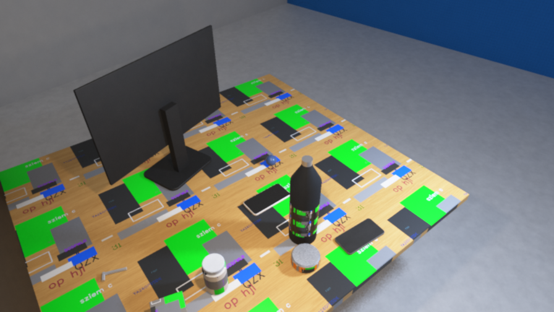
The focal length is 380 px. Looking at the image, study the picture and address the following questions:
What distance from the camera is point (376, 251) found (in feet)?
3.740

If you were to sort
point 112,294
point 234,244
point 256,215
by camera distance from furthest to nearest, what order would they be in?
point 256,215 → point 234,244 → point 112,294

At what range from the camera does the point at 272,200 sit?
4.236 feet

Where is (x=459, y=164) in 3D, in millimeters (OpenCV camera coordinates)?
(1237, 61, 2539)

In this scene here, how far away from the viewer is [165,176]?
4.550 feet

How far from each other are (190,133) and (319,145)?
1.826 feet

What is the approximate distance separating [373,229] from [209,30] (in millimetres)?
876

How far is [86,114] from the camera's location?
1.016 metres

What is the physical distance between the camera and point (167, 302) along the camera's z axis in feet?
3.137

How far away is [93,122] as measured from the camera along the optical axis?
1045 millimetres

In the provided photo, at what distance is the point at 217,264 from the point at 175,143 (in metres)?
0.523

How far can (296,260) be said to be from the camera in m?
1.074

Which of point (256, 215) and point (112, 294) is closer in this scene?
point (112, 294)

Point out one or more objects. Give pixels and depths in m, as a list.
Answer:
- hex key [112, 272]: 1.076 m
- phone [266, 199]: 1.296 m
- jar [215, 273]: 0.966 m

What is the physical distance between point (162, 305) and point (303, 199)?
17.83 inches

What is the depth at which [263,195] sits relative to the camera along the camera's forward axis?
131.0 centimetres

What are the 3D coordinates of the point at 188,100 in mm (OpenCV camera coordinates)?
(-319, -199, 1349)

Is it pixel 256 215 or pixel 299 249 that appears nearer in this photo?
pixel 299 249
